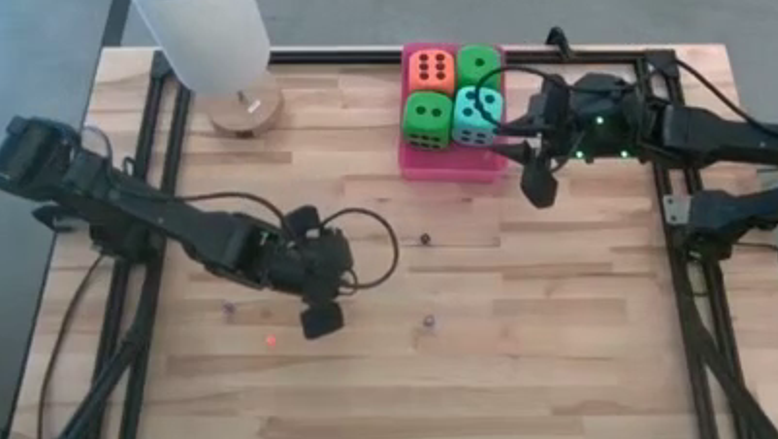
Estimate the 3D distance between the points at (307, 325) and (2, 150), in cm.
43.7
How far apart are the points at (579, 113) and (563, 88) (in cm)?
6.9
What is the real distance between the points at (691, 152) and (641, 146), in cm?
5.7
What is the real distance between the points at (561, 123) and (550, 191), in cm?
9.3
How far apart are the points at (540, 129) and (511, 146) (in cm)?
9.4
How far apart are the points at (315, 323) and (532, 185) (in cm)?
35.5
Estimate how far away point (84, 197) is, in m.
0.662
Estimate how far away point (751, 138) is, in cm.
71.5
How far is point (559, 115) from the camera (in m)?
0.801
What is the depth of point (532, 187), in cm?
80.0
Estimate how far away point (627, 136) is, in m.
0.773
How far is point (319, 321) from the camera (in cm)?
85.9
